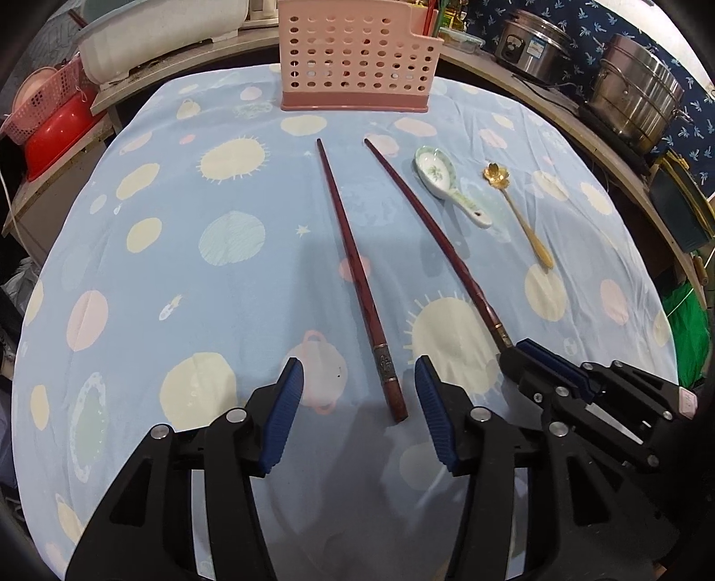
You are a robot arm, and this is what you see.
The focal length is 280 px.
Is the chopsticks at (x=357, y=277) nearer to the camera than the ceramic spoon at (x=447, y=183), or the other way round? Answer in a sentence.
From the camera's viewpoint, the closer of the ceramic spoon at (x=447, y=183) and the chopsticks at (x=357, y=277) is the chopsticks.
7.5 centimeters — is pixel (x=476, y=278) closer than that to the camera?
Nope
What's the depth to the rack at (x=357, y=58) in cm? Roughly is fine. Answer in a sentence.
The range from the camera to the rack at (x=357, y=58) is 22 centimeters.
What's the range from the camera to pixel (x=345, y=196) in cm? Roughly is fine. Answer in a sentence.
The distance from the camera to pixel (x=345, y=196) comes out to 20 centimeters.
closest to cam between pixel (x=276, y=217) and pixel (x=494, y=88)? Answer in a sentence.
Of pixel (x=276, y=217) and pixel (x=494, y=88), the camera is closer to pixel (x=276, y=217).
